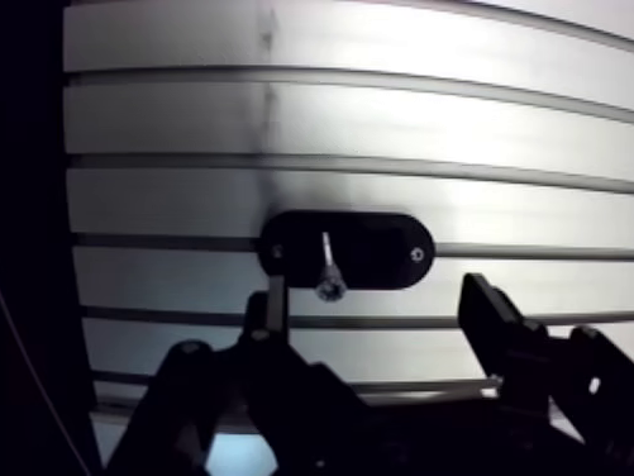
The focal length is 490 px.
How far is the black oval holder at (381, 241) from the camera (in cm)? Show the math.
Physical span ≈ 10.6 cm
Opposite edges: (256, 247), (435, 253)
Apparent span = √((435 - 256)² + (253 - 247)²) = 179 px
Depth = focal length × physical span / apparent span = 490 × 10.6 / 179 = 29.0 cm
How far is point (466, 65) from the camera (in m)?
0.26
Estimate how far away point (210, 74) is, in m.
0.26
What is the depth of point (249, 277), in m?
0.29
